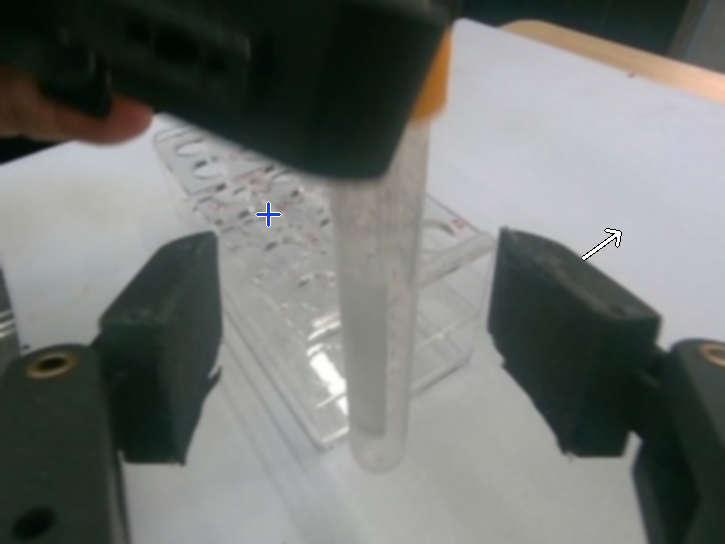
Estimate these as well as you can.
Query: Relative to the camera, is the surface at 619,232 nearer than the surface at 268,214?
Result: Nope.
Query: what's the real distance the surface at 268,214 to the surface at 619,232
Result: 20.4 centimetres
